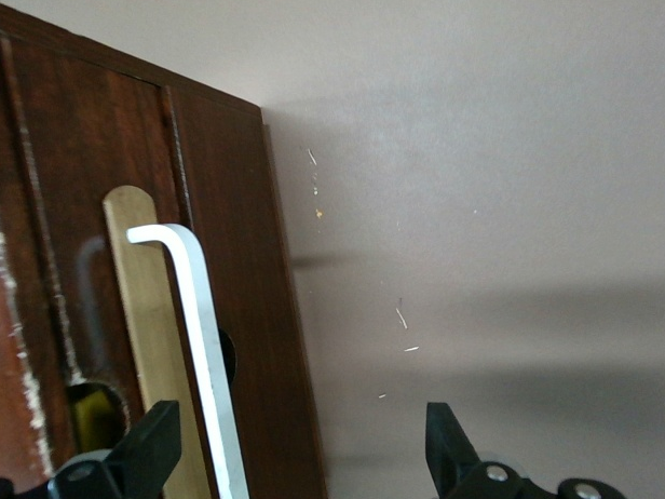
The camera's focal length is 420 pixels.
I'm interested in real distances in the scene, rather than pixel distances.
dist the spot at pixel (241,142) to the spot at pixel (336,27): 11 cm
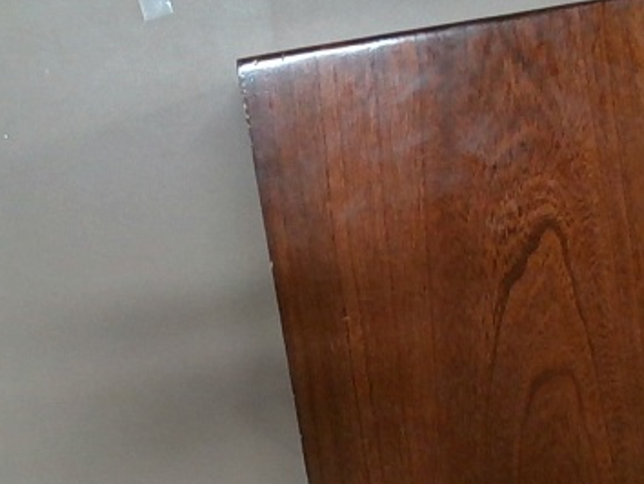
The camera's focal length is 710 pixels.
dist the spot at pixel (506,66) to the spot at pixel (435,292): 13 cm
